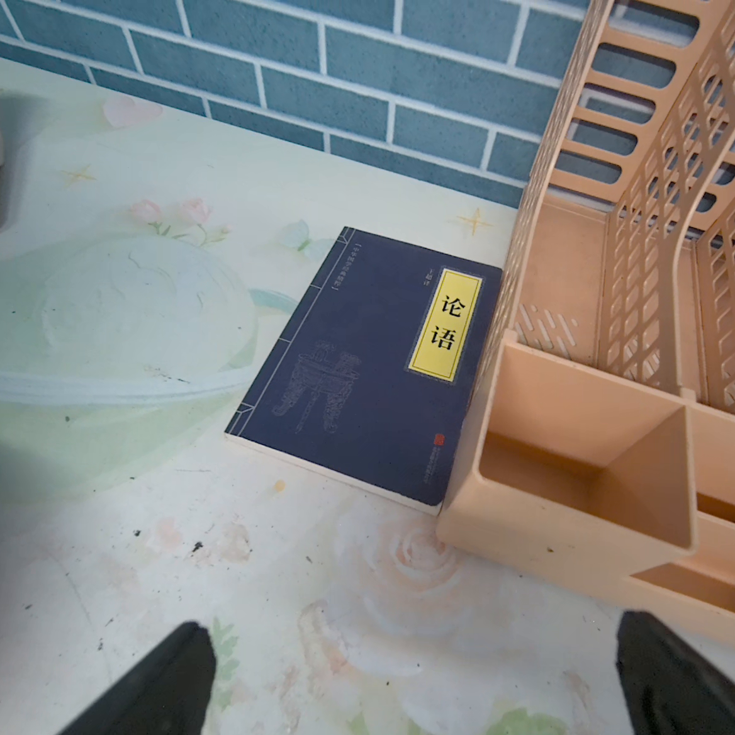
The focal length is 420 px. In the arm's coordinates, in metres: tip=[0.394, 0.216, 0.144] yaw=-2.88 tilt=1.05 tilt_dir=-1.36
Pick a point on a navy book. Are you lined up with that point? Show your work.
Navy book: at (358, 394)
Spot straight below the gripper: (379, 665)
Offset right in the image ~ -0.019 m
Offset up in the image ~ 0.137 m
Image right, in the arm's axes = (cos(yaw), sin(yaw)) = (cos(-2.88), sin(-2.88)) = (-0.966, -0.259)
Image up, in the arm's axes = (-sin(yaw), cos(yaw)) = (0.259, -0.966)
Move = offset right * image right + offset up * image up = -0.019 * (-0.966, -0.259) + 0.137 * (0.259, -0.966) = (0.054, -0.127) m
Target = tip + move = (0.394, 0.216) + (0.054, -0.127) = (0.448, 0.089) m
Length of the move = sqrt(0.054**2 + (-0.127)**2) = 0.138 m
Lined up (within 0.02 m)? 0.138 >= 0.02, so no
